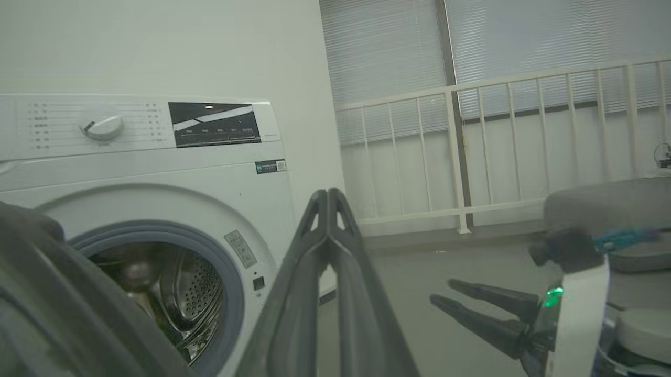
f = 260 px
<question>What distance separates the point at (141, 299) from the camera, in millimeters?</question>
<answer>697mm.</answer>
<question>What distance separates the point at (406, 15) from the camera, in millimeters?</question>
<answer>1827mm.</answer>
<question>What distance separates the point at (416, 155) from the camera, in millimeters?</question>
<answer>1971mm.</answer>
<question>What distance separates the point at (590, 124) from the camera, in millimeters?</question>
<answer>1582mm.</answer>
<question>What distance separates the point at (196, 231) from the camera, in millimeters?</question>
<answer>460mm.</answer>
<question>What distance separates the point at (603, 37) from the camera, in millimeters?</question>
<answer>1530mm.</answer>
